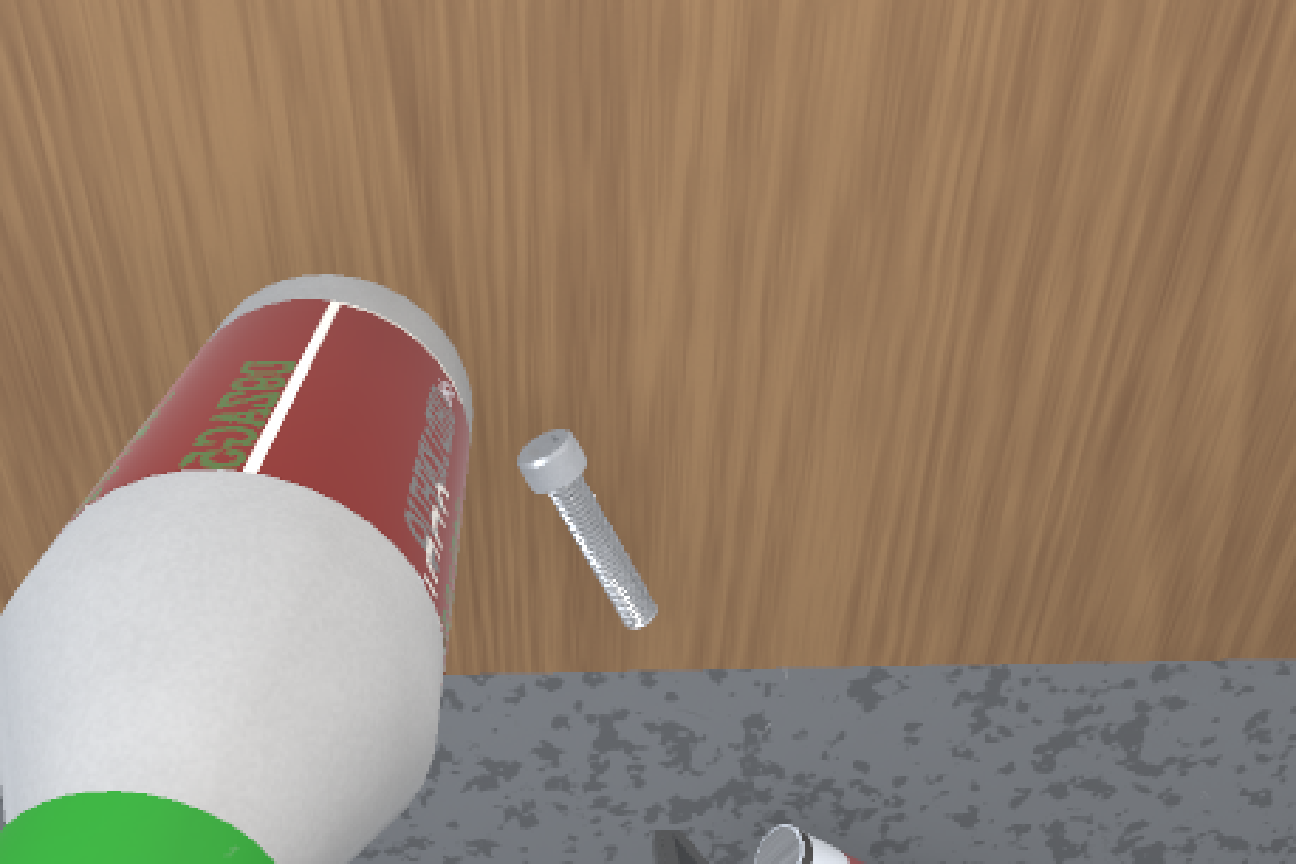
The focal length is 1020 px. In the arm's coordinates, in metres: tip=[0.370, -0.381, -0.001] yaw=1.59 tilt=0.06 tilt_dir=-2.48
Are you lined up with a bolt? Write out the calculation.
Bolt: at (588, 520)
Spot straight below the gripper: (491, 567)
Error right in the picture ≈ 0.019 m
Error up in the picture ≈ 0.018 m
Picture right, in the arm's axes = (cos(yaw), sin(yaw)) = (cos(1.59), sin(1.59)) = (-0.019, 1.000)
Picture up, in the arm's axes = (-sin(yaw), cos(yaw)) = (-1.000, -0.019)
Move = error right × picture right + error up × picture up = 0.019 × (-0.019, 1.000) + 0.018 × (-1.000, -0.019) = (-0.018, 0.019) m
New position = tip + move = (0.370, -0.381) + (-0.018, 0.019) = (0.352, -0.362) m
Distance to move = √((-0.018)² + 0.019²) = 0.026 m
Lined up (within 0.02 m)? 0.026 ≥ 0.02, so no
